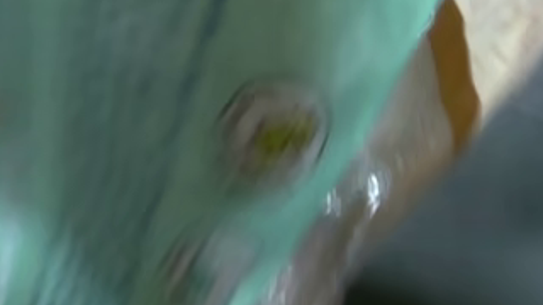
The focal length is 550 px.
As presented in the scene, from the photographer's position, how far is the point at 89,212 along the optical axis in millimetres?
73

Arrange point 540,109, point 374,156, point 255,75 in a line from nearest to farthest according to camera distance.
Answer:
point 255,75
point 374,156
point 540,109

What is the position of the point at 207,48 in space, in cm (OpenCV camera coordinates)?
(-0.7, -1.2, 6.3)

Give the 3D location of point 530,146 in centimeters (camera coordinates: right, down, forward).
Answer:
(5.2, -0.1, 11.2)

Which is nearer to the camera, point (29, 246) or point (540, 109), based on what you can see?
point (29, 246)

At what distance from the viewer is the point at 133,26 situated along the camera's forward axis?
0.065m

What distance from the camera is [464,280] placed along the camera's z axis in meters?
0.123

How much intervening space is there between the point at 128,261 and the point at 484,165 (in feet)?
0.251

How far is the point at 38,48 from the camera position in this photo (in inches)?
2.73

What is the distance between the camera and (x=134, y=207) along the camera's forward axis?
0.231 ft

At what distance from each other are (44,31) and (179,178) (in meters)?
0.025

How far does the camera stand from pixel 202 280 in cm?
7.2

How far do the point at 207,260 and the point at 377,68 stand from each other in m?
0.032

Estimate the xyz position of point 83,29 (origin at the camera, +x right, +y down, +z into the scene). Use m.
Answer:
(-0.023, -0.015, 0.067)

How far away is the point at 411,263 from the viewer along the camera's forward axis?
0.124 m

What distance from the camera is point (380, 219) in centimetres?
9.0

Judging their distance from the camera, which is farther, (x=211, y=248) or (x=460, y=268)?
(x=460, y=268)

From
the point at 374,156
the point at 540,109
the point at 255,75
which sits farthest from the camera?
the point at 540,109

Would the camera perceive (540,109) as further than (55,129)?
Yes

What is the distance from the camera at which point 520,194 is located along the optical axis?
0.377 ft

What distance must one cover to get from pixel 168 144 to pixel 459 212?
0.245 ft
